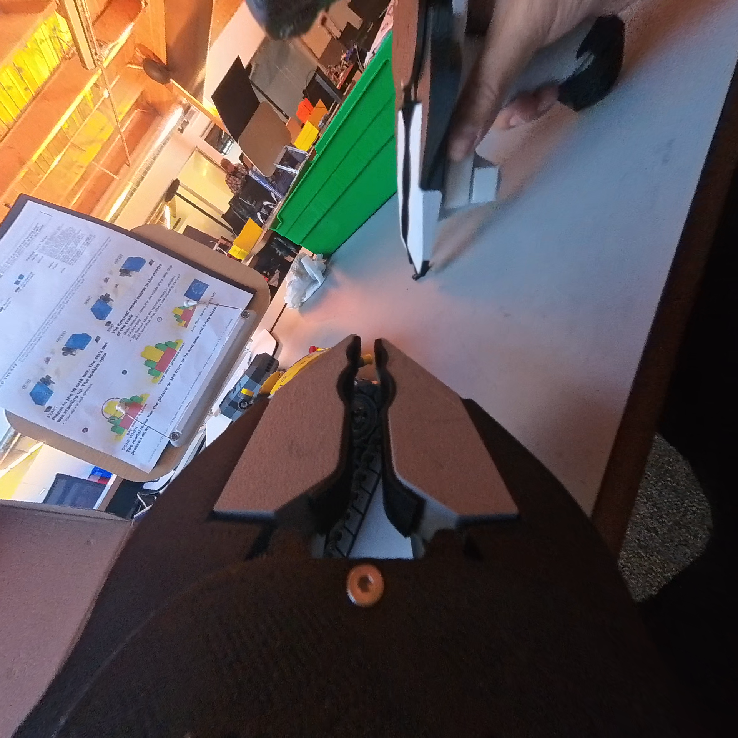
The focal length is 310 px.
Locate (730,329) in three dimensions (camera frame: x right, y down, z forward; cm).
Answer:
(12.5, -1.4, 10.7)

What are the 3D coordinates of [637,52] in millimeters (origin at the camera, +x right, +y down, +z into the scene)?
(162, -191, 187)

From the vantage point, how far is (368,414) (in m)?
0.192

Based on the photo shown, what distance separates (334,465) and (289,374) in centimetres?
16.5

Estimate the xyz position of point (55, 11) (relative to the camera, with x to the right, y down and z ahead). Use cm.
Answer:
(-327.5, -373.3, 323.5)

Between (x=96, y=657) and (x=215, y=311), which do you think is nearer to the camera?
(x=96, y=657)

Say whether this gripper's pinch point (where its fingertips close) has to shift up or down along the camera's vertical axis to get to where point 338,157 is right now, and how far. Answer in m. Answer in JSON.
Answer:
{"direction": "up", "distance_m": 0.247}

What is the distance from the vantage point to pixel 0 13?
291.8 centimetres

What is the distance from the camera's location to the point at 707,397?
0.105 metres

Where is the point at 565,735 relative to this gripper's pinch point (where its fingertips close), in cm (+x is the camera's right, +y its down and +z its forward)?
(2.4, 5.9, -11.5)

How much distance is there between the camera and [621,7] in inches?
6.17

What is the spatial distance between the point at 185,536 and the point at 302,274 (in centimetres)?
49.0

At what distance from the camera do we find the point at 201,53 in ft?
15.782

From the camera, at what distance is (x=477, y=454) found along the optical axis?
3.04 inches

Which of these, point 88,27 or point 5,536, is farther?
point 88,27

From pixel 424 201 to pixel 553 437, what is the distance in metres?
0.153

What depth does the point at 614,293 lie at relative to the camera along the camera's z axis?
132mm

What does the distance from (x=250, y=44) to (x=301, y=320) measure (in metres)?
6.948

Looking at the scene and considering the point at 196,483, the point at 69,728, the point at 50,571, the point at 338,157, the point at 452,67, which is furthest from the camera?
the point at 50,571

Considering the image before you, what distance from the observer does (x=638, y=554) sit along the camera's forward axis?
572mm

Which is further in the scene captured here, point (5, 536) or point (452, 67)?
point (5, 536)

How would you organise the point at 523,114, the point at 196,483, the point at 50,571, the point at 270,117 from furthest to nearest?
the point at 270,117, the point at 50,571, the point at 523,114, the point at 196,483

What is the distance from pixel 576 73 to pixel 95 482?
9.943 ft

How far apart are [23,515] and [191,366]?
30.2cm

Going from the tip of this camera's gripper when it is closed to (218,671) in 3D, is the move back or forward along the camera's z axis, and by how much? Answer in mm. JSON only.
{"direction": "back", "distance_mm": 111}

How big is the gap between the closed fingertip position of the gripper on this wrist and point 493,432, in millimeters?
83

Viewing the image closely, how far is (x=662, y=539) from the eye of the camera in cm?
55.8
